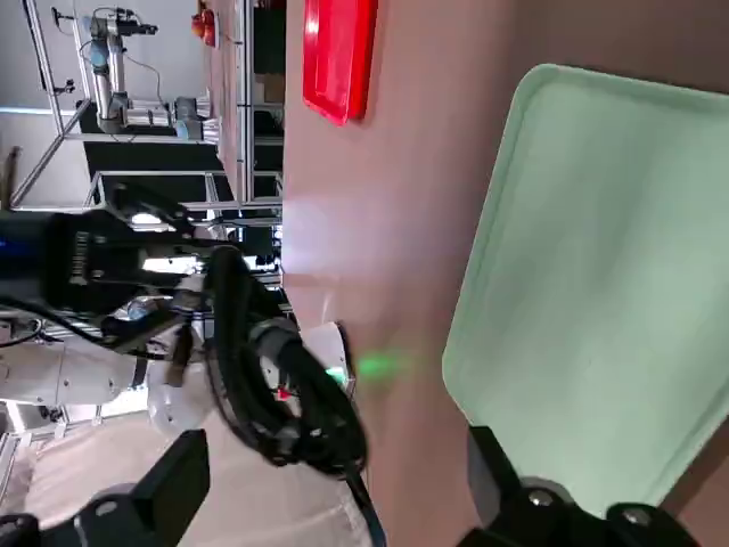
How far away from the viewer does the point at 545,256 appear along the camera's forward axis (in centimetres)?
40.6

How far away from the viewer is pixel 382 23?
0.69 meters

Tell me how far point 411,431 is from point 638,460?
1.341 feet

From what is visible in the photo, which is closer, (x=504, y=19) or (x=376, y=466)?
(x=504, y=19)

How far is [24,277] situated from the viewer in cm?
27.3

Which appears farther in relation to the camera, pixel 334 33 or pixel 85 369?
pixel 334 33

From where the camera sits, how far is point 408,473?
720mm

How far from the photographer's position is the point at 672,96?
28.8cm

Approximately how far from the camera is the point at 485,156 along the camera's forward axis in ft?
1.56

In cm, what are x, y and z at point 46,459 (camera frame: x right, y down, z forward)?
(-112.2, 64.7, 153.6)

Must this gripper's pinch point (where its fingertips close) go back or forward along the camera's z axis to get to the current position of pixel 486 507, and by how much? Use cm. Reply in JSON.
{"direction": "back", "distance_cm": 4.0}

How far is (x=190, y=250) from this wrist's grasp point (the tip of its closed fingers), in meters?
0.18

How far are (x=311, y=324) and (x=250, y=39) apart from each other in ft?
4.12

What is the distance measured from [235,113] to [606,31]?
6.389 feet

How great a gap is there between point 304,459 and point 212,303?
11.1cm

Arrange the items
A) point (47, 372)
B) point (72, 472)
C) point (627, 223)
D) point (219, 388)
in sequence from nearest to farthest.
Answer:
point (219, 388) < point (627, 223) < point (47, 372) < point (72, 472)

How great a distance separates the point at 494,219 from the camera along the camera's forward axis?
468 mm

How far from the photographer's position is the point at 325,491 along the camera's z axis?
155.1 cm

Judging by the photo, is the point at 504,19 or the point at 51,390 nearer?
the point at 504,19

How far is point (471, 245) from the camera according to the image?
1.689ft

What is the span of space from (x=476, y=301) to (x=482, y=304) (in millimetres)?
10

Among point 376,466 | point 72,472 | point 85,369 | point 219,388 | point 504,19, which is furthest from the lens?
point 72,472

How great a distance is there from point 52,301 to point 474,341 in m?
0.41

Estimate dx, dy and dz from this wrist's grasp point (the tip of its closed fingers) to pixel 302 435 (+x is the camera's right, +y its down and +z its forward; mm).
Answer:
(-29, 41, 106)

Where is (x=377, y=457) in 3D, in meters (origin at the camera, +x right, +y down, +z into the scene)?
(0.022, 0.351, 0.849)

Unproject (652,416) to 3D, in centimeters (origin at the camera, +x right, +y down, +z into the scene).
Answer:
(20.6, 10.2, 31.5)

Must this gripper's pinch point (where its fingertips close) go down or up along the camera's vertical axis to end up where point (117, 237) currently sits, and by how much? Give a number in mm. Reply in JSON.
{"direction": "up", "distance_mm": 79}
